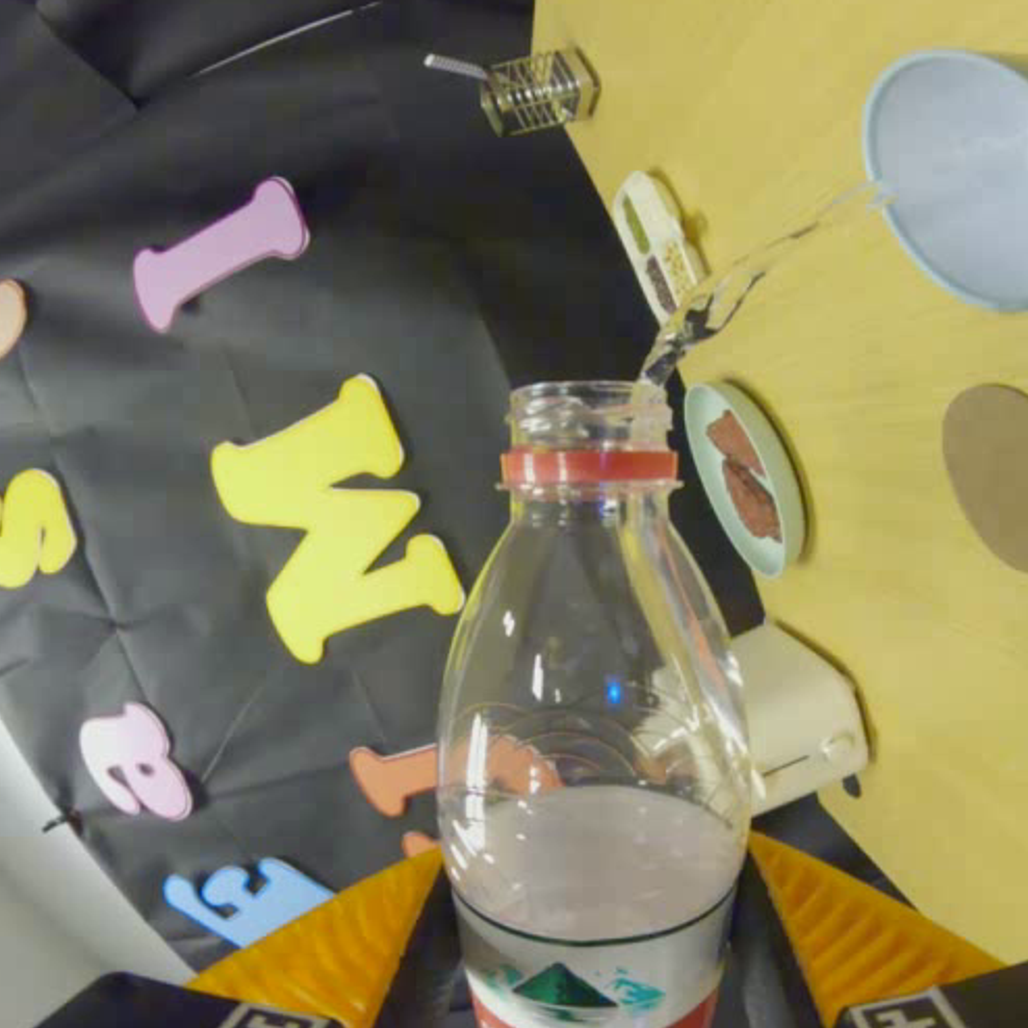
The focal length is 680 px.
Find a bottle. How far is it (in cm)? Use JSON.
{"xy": [598, 779], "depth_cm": 10.1}
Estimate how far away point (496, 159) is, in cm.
73.8
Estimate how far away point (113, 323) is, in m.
0.800
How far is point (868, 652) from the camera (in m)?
0.520
